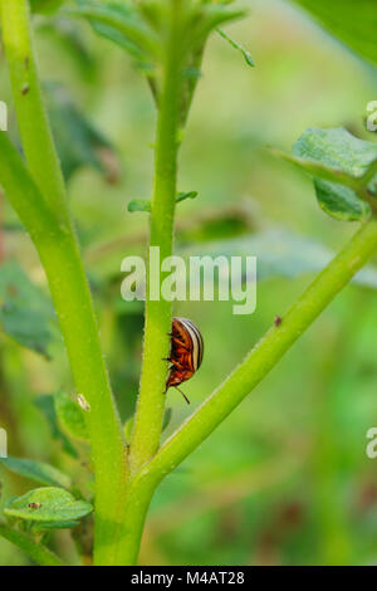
Question: What is the depth value of the small leaf at (x=48, y=506) in meters? Round it.
Answer: about 0.16m

Question: How long is the striped beetle wing case, measured along its longest visible side in meters? Round it.
Answer: about 0.01m

Question: Estimate the actual length of the small leaf at (x=48, y=506). Give it in meters. Round it.
Answer: about 0.01m

